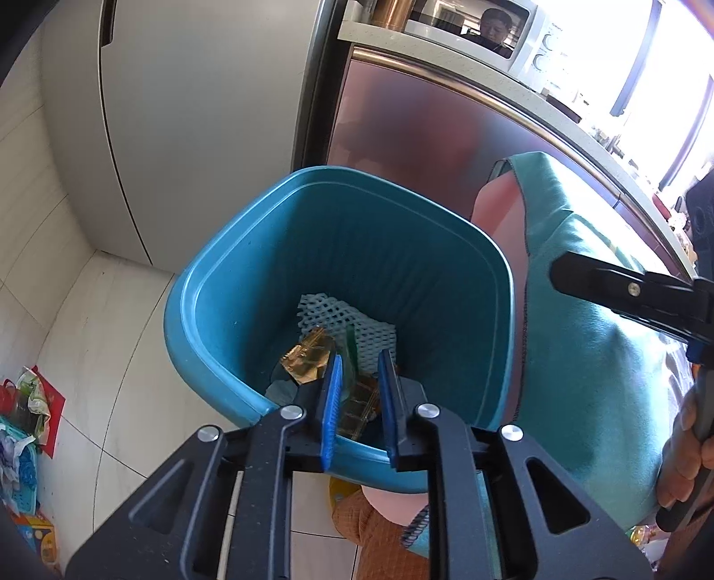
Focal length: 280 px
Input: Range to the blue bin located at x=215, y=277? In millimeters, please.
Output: Looking through the camera, the blue bin located at x=215, y=277 is about 151 mm away.
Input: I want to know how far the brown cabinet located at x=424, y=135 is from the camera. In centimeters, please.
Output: The estimated depth of the brown cabinet located at x=424, y=135 from the camera is 47.2 cm.
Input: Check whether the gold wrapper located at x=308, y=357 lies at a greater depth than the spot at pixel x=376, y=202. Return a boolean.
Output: True
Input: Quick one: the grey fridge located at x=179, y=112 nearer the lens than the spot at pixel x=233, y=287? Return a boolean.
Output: False
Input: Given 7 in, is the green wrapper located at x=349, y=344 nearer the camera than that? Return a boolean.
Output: False
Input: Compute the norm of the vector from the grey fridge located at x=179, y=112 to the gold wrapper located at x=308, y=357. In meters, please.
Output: A straight line from the grey fridge located at x=179, y=112 to the gold wrapper located at x=308, y=357 would be 0.519 m long.
